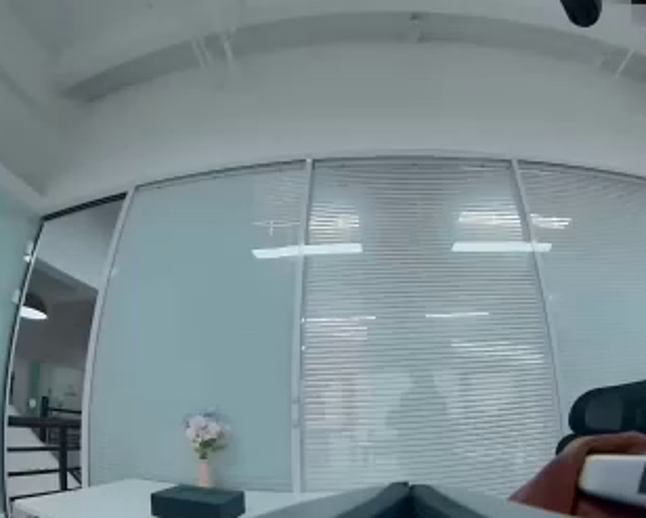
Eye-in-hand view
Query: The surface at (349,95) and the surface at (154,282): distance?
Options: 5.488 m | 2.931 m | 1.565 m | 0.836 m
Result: 1.565 m
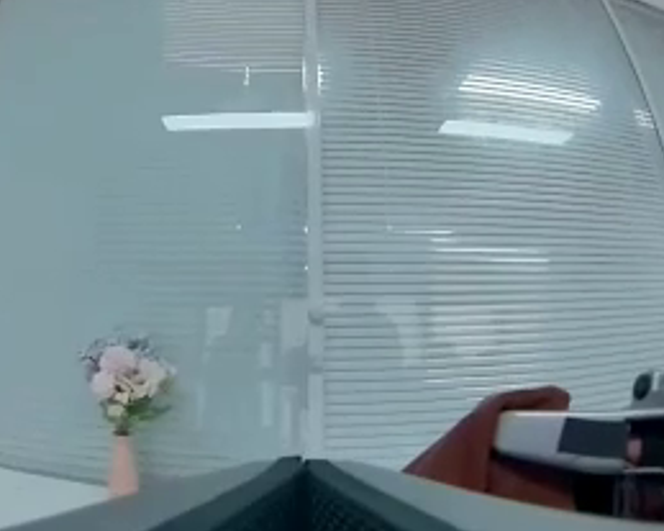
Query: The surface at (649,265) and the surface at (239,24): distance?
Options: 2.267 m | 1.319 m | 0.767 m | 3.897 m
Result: 1.319 m
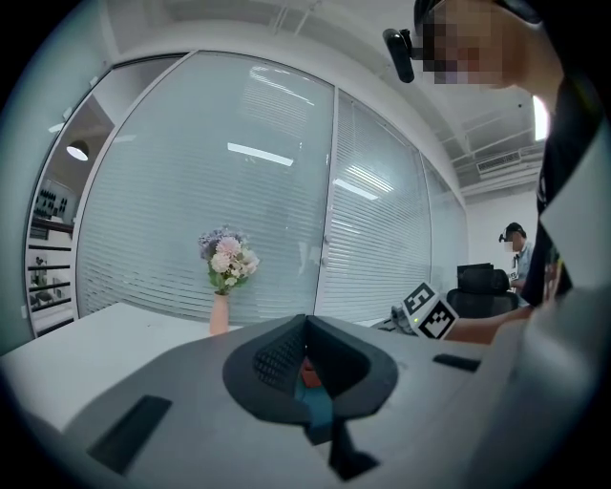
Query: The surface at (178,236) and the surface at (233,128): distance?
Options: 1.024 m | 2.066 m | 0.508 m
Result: 0.508 m
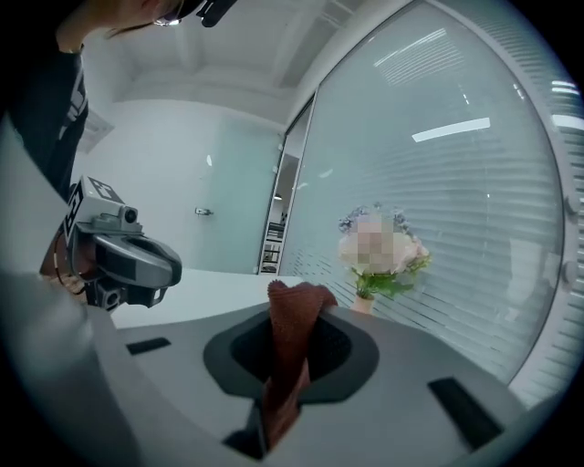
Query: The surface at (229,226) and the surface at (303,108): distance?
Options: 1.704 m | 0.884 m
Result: 1.704 m
